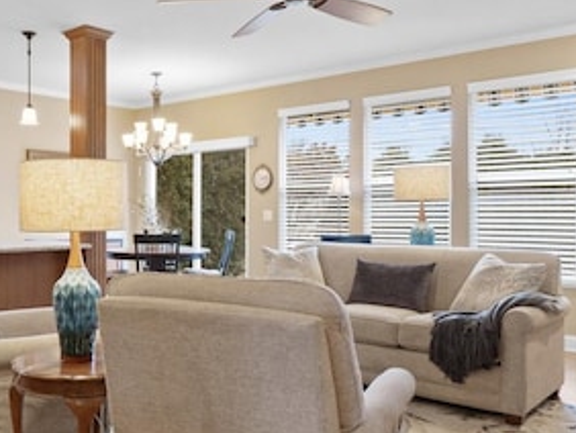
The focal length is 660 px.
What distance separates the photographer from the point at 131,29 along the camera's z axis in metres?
5.46

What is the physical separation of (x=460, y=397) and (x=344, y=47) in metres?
3.51

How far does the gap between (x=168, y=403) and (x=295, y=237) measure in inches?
229

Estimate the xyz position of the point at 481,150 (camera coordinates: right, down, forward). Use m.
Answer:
(1.68, -0.61, 6.46)

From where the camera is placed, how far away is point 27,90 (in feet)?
24.9

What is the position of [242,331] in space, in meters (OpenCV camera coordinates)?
(-0.12, 0.29, 1.68)

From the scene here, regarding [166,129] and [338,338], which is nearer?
[338,338]

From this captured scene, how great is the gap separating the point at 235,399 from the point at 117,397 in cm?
39

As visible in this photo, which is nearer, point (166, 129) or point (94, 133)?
point (94, 133)

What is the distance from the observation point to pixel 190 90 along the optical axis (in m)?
8.26

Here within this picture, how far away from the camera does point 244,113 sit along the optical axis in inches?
314

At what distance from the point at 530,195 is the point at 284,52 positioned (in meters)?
2.51

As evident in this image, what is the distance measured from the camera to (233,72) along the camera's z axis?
728 centimetres

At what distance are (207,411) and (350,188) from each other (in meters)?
5.48

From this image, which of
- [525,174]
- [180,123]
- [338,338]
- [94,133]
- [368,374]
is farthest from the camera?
[180,123]

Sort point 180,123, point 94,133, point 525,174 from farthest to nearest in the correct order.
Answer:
point 180,123 > point 525,174 > point 94,133

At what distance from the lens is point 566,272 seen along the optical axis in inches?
241

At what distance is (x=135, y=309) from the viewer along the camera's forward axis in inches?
70.8

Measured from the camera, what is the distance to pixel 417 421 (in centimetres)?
389

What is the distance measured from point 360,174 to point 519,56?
1.79 metres

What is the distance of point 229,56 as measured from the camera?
6.52 metres

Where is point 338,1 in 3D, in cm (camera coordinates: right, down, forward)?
(25, -120, 379)

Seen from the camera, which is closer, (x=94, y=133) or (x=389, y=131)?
(x=94, y=133)
